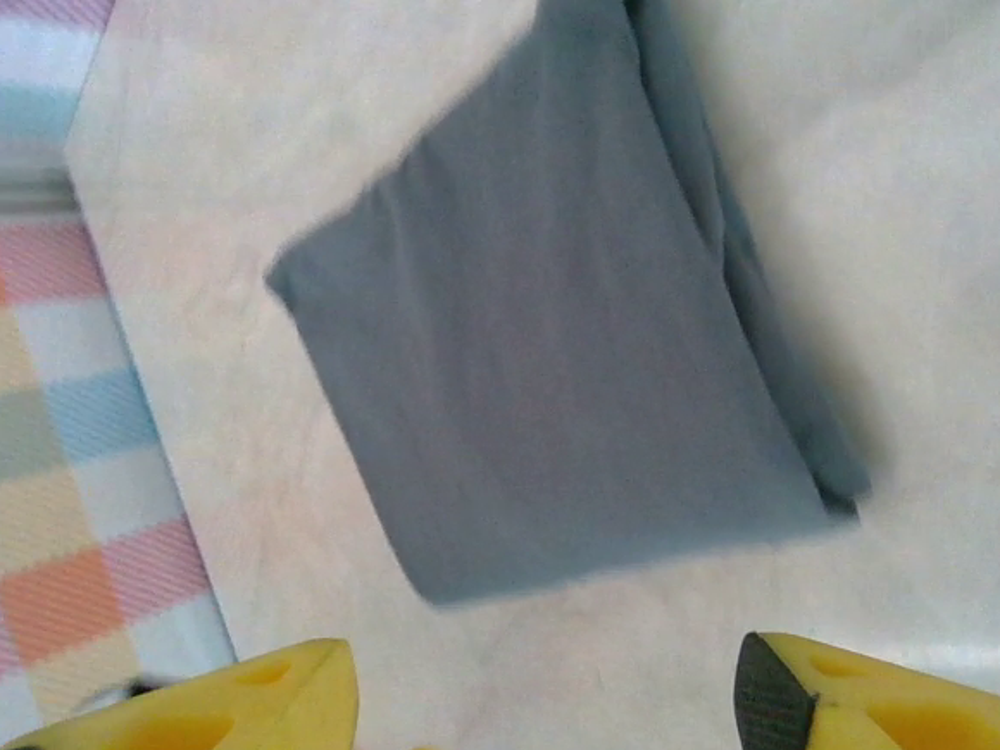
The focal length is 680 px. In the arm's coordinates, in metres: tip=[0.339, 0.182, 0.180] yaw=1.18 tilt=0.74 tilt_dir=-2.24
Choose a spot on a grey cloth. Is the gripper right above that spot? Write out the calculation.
Grey cloth: at (568, 387)
Going straight down, the gripper lands at: (894, 416)
Gap right in the image ≈ -0.101 m
Gap up in the image ≈ 0.003 m
Image right, in the arm's axes = (cos(yaw), sin(yaw)) = (cos(1.18), sin(1.18)) = (0.381, 0.925)
Image up, in the arm's axes = (-sin(yaw), cos(yaw)) = (-0.925, 0.381)
Move = gap right × image right + gap up × image up = -0.101 × (0.381, 0.925) + 0.003 × (-0.925, 0.381) = (-0.041, -0.092) m
Goal = tip + move = (0.339, 0.182) + (-0.041, -0.092) = (0.298, 0.090) m
Length of the move = √((-0.041)² + (-0.092)²) = 0.101 m
Lined up (within 0.02 m)? 0.101 ≥ 0.02, so no
